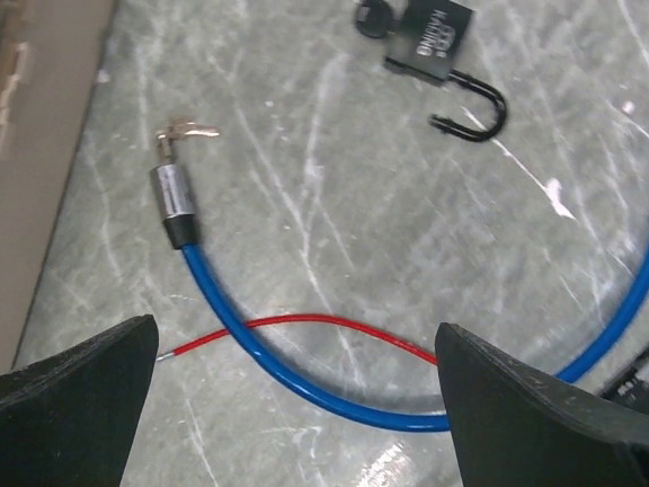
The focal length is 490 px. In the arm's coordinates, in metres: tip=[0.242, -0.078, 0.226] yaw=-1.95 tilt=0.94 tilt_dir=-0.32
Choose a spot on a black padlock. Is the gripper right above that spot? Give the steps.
Black padlock: at (424, 36)
Spot straight below the gripper: (330, 311)
Error right in the picture ≈ 0.066 m
Error up in the picture ≈ 0.192 m
Picture right, in the arm's axes = (cos(yaw), sin(yaw)) = (cos(-1.95), sin(-1.95)) = (-0.370, -0.929)
Picture up, in the arm's axes = (-sin(yaw), cos(yaw)) = (0.929, -0.370)
Move = error right * picture right + error up * picture up = 0.066 * (-0.370, -0.929) + 0.192 * (0.929, -0.370) = (0.154, -0.132) m
New position = tip + move = (0.242, -0.078) + (0.154, -0.132) = (0.396, -0.210) m
Distance to move = sqrt(0.154^2 + (-0.132)^2) = 0.203 m
Lined up (within 0.02 m)? 0.203 >= 0.02, so no
